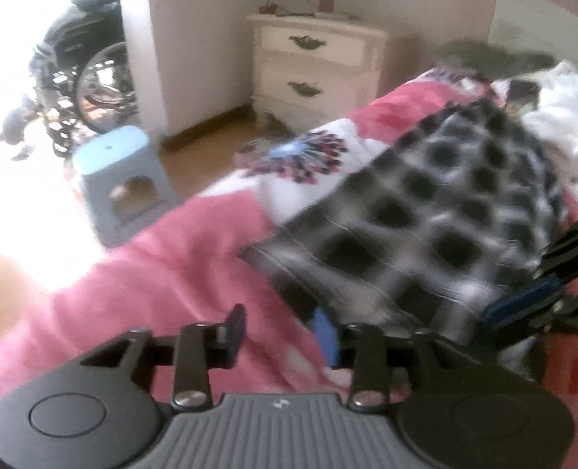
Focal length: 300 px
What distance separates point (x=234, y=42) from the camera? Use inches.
About 44.0 in
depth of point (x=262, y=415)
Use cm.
About 5.3 cm
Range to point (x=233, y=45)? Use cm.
About 112.3 cm
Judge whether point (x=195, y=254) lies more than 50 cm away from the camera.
No
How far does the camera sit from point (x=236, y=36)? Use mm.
About 1099 mm
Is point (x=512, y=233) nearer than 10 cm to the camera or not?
No
